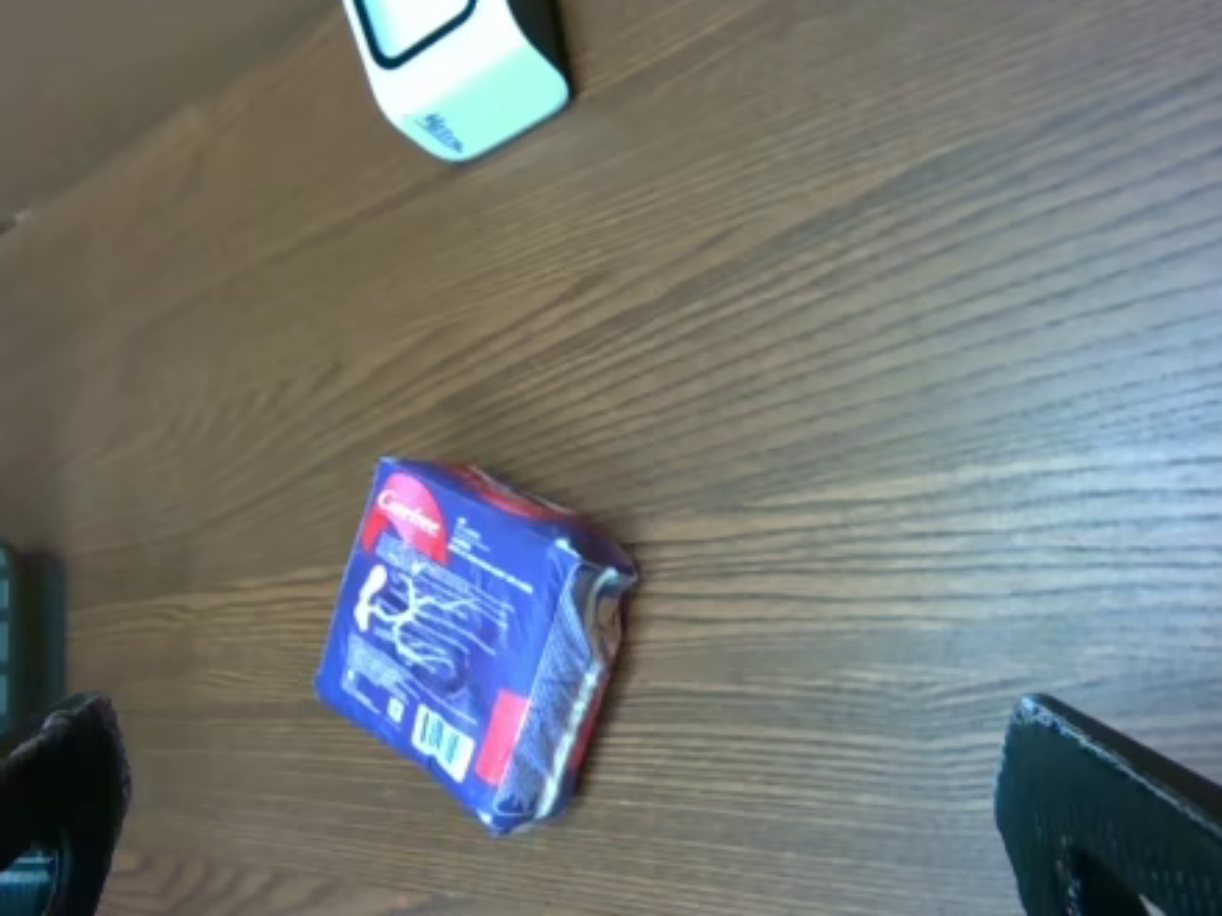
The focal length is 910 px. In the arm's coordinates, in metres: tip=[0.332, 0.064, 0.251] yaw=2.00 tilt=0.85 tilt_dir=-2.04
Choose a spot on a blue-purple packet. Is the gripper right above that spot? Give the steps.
Blue-purple packet: pixel (474, 627)
Spot straight below the gripper: (1002, 641)
Gap right in the picture ≈ -0.185 m
Gap up in the picture ≈ 0.001 m
Picture right, in the arm's axes = (cos(yaw), sin(yaw)) = (cos(2.00), sin(2.00)) = (-0.416, 0.909)
Picture up, in the arm's axes = (-sin(yaw), cos(yaw)) = (-0.909, -0.416)
Move = gap right × picture right + gap up × picture up = -0.185 × (-0.416, 0.909) + 0.001 × (-0.909, -0.416) = (0.076, -0.169) m
New position = tip + move = (0.332, 0.064) + (0.076, -0.169) = (0.408, -0.105) m
Distance to move = √(0.076² + (-0.169)²) = 0.185 m
Lined up (within 0.02 m)? 0.185 ≥ 0.02, so no
